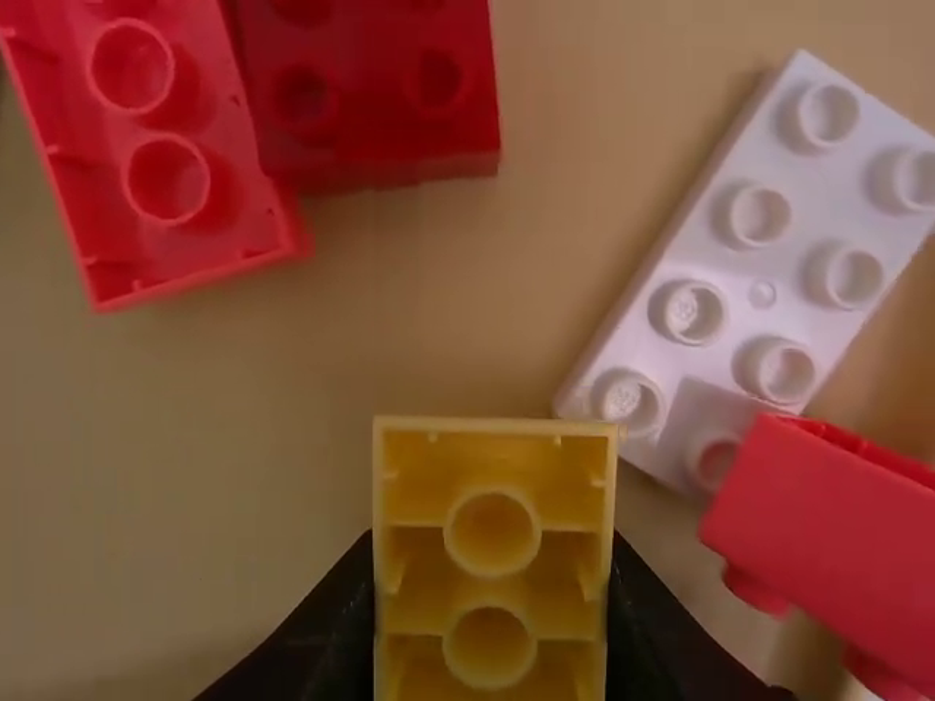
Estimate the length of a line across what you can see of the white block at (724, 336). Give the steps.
Real size ≈ 6.5 cm
Opposite edges: (637, 465), (882, 104)
Apparent size = √((882 - 637)² + (465 - 104)²) = 436 px
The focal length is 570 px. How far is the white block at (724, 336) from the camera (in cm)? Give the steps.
Distance = focal length · real size / apparent size = 570 · 6.5 / 436 = 8.5 cm
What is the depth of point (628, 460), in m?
0.090
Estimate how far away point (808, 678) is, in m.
0.102
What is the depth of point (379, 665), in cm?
7.8
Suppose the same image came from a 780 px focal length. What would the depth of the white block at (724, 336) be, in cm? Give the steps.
Distance = focal length · real size / apparent size = 780 · 6.5 / 436 = 11.6 cm
